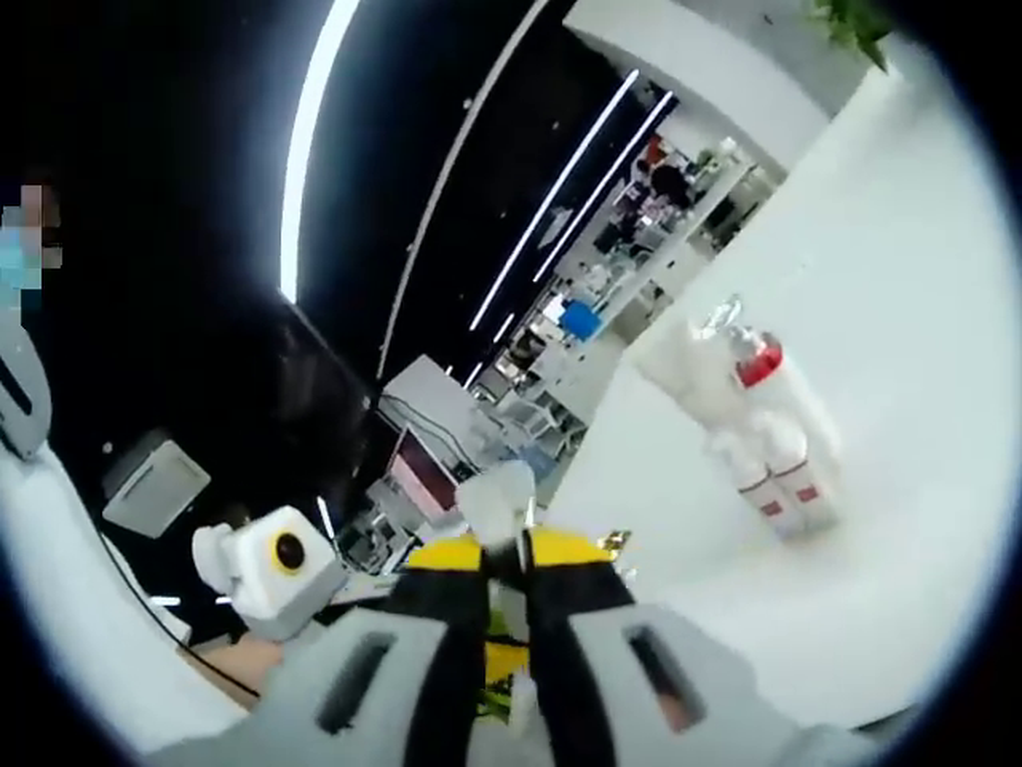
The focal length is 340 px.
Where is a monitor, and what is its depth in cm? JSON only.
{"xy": [417, 470], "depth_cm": 81.1}
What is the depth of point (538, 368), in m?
3.400
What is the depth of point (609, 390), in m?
1.062
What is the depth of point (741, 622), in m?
0.151
